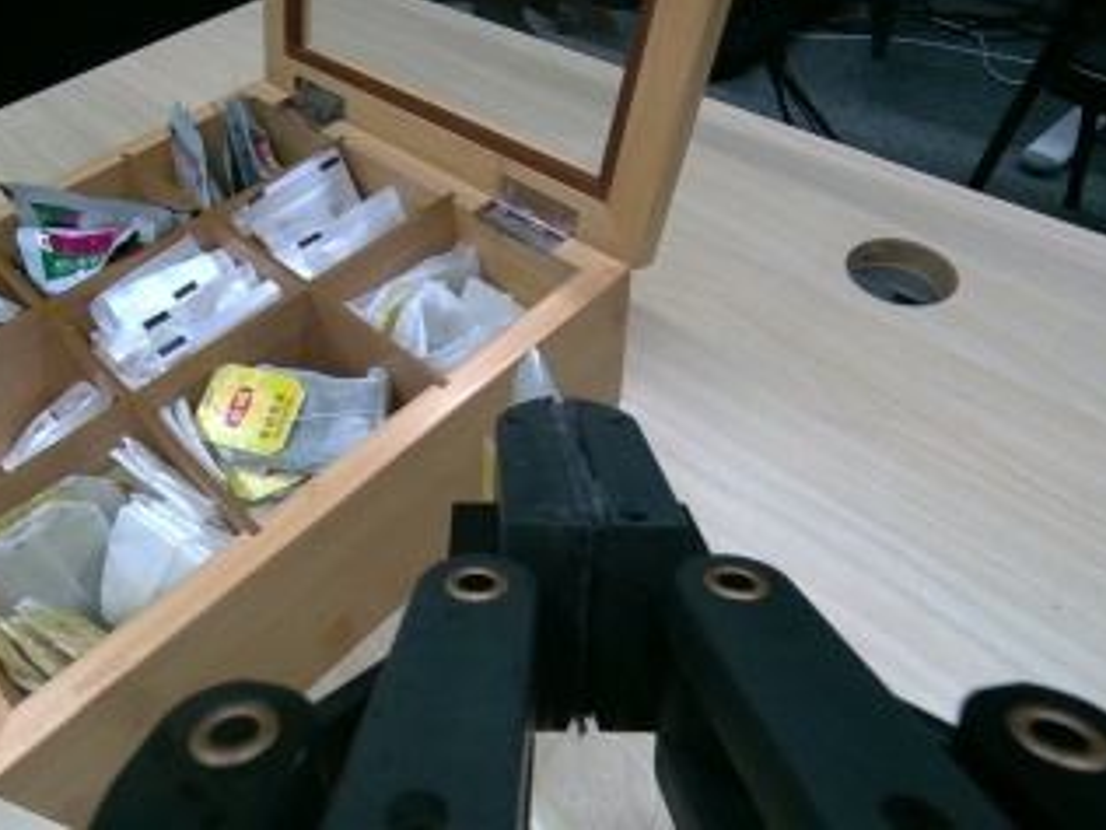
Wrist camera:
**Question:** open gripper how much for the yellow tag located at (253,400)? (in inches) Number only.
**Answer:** 1.3

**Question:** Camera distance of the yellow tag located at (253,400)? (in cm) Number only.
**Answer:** 24.9

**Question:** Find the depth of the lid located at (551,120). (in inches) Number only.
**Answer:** 11.0

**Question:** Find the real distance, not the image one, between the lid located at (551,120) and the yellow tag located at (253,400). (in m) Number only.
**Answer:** 0.147

